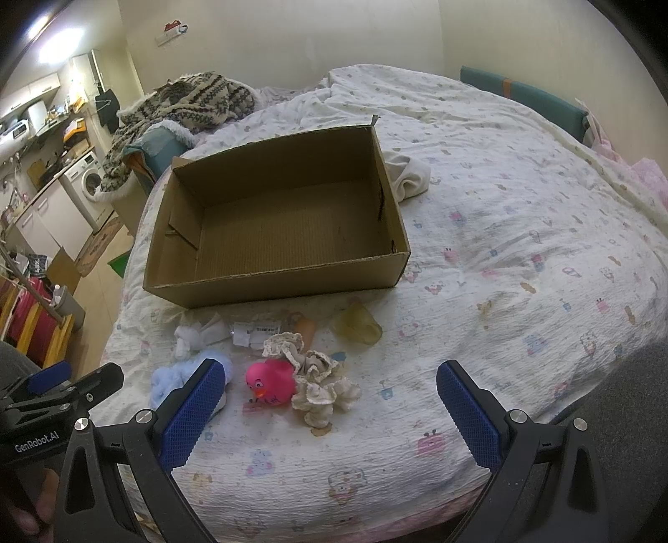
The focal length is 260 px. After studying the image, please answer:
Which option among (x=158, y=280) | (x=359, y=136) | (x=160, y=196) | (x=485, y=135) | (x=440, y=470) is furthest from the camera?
(x=485, y=135)

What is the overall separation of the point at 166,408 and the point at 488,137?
2.830ft

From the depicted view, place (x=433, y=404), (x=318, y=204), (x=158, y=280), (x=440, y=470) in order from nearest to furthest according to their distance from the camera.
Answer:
1. (x=440, y=470)
2. (x=433, y=404)
3. (x=158, y=280)
4. (x=318, y=204)

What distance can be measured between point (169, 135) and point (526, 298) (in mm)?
896

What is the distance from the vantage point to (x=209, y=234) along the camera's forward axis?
1.195ft

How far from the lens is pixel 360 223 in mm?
342

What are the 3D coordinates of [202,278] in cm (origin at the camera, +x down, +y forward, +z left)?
(-1.6, 34.0, 18.7)

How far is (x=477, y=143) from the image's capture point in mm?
532

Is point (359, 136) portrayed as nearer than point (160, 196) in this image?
Yes

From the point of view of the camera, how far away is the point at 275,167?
1.063ft

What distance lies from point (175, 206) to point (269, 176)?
142 mm

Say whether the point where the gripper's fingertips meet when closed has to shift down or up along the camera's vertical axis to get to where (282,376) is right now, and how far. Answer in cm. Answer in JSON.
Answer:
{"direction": "down", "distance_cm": 4.0}

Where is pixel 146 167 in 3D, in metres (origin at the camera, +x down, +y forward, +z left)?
(-0.313, 0.474, 0.474)

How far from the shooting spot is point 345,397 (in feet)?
0.659

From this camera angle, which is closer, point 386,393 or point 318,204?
point 386,393

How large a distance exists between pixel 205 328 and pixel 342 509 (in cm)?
23.2

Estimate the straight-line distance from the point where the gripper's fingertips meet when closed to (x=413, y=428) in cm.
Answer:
10.7

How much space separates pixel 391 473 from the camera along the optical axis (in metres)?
0.154

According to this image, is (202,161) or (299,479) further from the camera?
(202,161)

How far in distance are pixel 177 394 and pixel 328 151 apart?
1.060 ft

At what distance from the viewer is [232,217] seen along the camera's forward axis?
1.208ft

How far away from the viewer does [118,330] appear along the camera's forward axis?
0.291 m

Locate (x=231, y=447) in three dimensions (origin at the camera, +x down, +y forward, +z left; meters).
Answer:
(0.144, 0.190, 0.092)

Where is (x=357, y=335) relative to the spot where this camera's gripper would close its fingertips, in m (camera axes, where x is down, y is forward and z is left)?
(0.009, 0.123, -0.024)

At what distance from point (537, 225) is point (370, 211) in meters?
0.280

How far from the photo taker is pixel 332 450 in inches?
6.91

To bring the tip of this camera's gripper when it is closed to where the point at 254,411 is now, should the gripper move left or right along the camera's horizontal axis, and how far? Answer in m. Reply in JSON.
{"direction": "left", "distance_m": 0.077}
